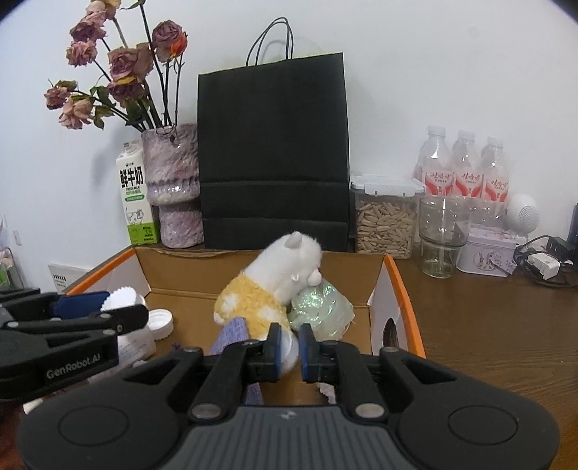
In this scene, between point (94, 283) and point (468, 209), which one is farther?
point (468, 209)

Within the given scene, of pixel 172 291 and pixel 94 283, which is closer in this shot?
pixel 94 283

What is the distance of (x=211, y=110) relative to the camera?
1.384 feet

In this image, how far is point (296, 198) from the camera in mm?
434

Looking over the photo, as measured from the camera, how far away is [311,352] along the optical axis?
0.10m

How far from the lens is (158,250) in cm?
33.5

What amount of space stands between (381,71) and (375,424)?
535mm

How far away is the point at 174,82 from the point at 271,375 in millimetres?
598

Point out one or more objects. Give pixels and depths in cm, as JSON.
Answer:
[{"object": "plush toy", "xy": [285, 263], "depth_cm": 24.4}]

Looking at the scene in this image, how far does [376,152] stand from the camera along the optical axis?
0.48 m

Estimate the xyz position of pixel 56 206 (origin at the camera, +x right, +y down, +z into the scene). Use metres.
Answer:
(-0.860, -0.135, 0.762)

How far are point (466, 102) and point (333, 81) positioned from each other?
273mm

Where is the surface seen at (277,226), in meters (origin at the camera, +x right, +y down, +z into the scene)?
(-0.019, -0.013, 0.454)

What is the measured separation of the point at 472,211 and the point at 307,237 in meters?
0.34

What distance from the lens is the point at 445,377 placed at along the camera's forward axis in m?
0.06

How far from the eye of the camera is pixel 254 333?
199 millimetres

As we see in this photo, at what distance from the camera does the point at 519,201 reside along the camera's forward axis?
0.38 meters

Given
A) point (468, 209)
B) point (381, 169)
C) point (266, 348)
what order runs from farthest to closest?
point (381, 169)
point (468, 209)
point (266, 348)
